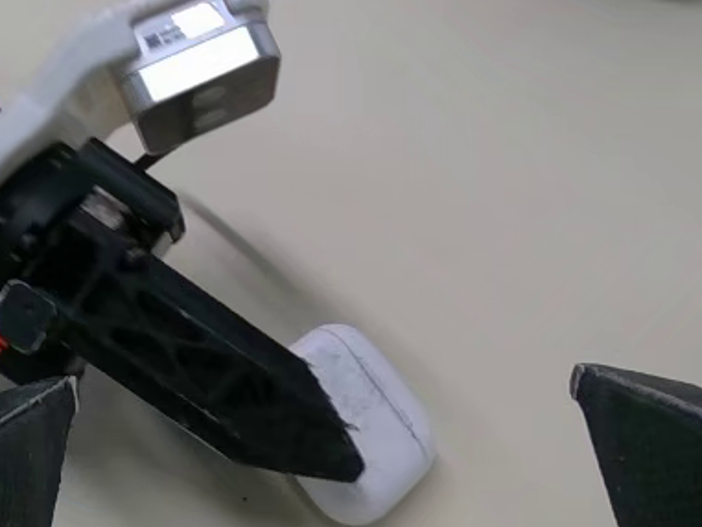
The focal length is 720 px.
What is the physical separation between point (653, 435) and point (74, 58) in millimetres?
157

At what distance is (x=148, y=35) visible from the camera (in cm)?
18.4

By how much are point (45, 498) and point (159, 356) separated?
89 mm

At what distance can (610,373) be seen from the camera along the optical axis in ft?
0.325

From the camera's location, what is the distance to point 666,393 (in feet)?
0.286

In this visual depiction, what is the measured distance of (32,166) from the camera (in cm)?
17.4

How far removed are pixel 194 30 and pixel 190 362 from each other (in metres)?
0.086

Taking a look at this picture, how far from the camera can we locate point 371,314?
27.8 centimetres

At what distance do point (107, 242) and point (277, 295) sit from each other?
0.113 metres

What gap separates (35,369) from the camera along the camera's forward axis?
18.0 cm

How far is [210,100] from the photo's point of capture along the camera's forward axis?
19.4cm

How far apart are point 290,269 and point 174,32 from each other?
0.124m

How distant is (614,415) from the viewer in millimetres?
96

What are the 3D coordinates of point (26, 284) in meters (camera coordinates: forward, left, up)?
(0.167, 0.079, -0.005)

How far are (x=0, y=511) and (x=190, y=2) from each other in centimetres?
15.1

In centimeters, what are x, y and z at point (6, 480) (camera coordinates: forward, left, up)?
(7.1, 3.7, -2.3)

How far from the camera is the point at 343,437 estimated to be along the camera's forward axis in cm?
18.1

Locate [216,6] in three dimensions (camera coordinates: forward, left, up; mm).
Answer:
(189, 35, 67)

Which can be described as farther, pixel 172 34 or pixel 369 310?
pixel 369 310
